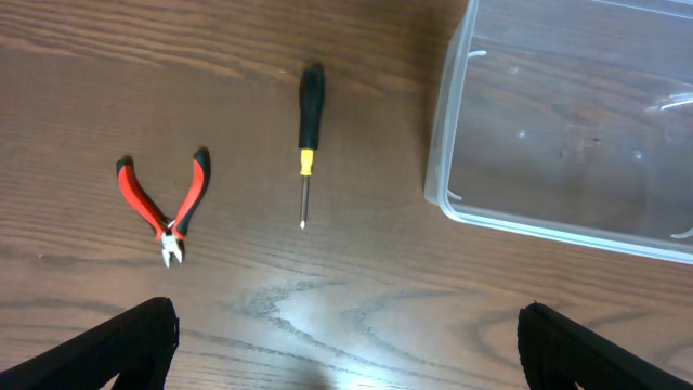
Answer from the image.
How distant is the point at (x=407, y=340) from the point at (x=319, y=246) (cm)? Approx. 12.4 centimetres.
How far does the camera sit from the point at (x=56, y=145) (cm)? Approx. 33.0 centimetres.
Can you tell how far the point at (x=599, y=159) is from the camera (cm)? Approx. 34.4 centimetres.
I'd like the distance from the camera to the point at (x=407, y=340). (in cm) Approx. 33.8 centimetres.
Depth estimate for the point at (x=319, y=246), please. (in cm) Approx. 33.6 centimetres.
